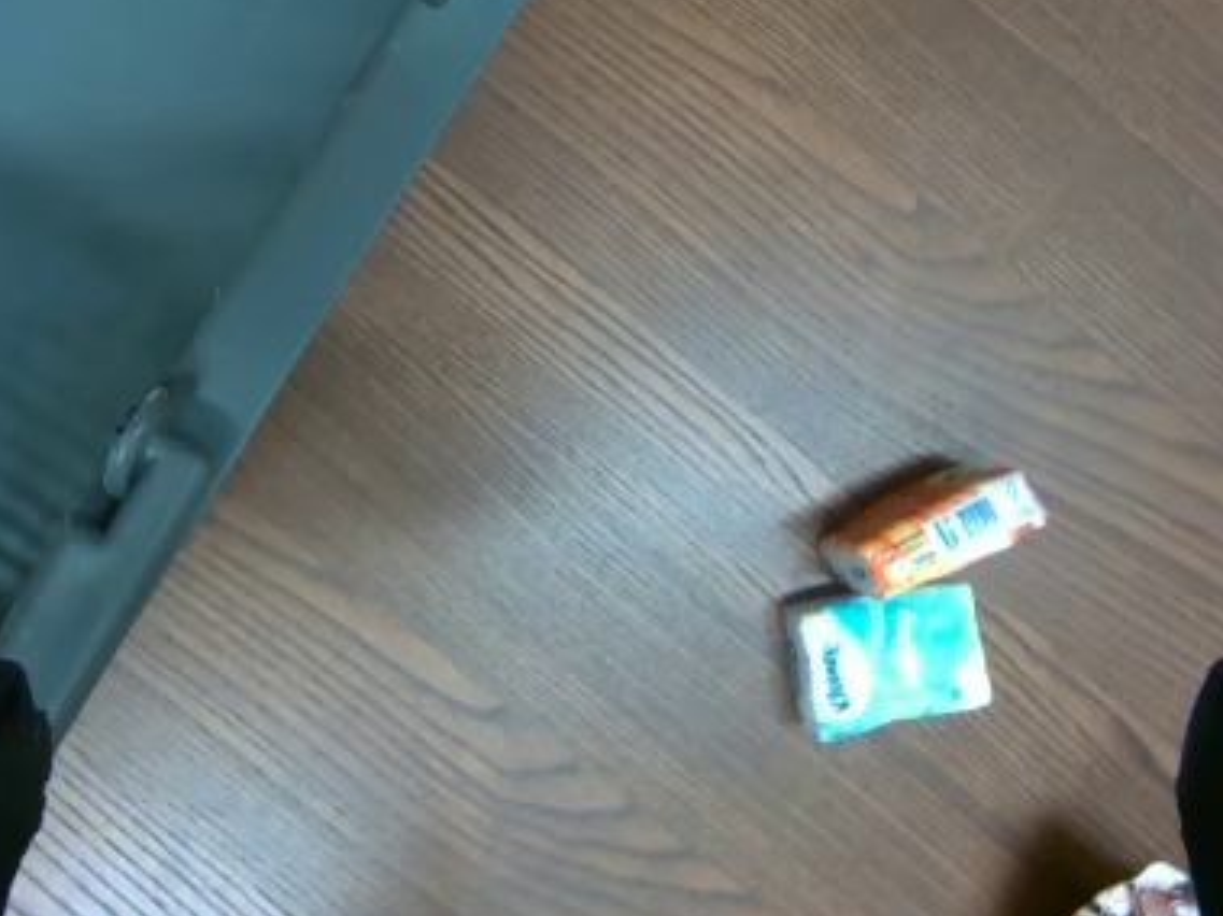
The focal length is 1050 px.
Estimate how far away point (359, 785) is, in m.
0.43
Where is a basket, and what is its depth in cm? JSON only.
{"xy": [14, 43], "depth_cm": 40.7}
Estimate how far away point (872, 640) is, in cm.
42.5
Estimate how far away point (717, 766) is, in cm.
44.6
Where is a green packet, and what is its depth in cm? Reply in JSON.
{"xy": [889, 646], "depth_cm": 42.5}
